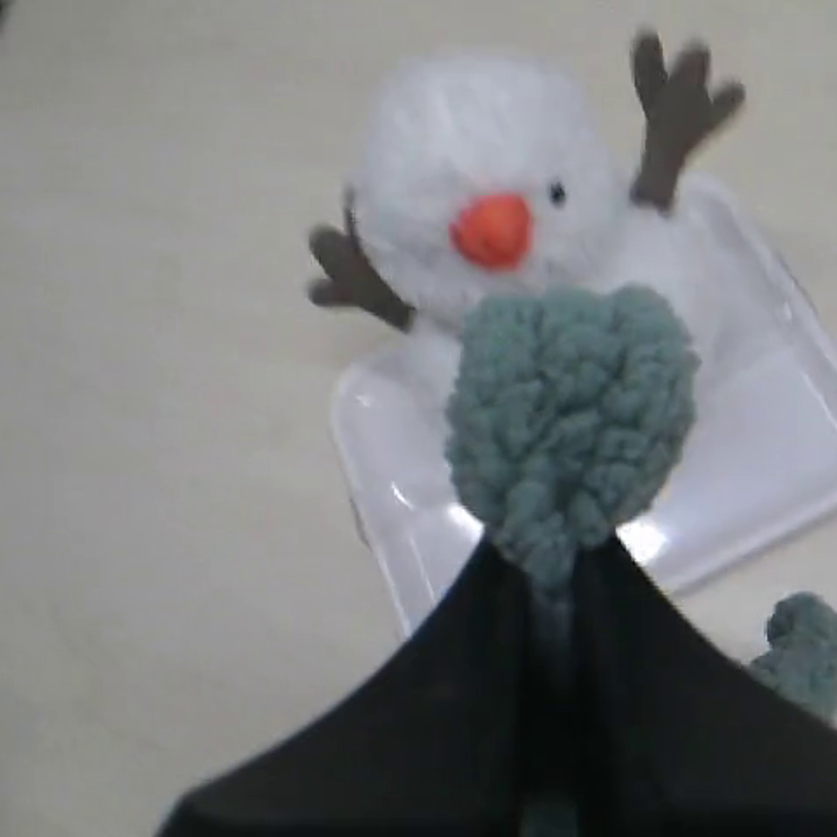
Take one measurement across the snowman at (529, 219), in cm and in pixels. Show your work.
Real size ≈ 17.8 cm
Opposite edges: (312, 246), (675, 202)
Size in pixels = √((675 - 312)² + (246 - 202)²) = 366 px
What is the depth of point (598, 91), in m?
0.55
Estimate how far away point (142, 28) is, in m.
0.72
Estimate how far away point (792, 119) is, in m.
0.50
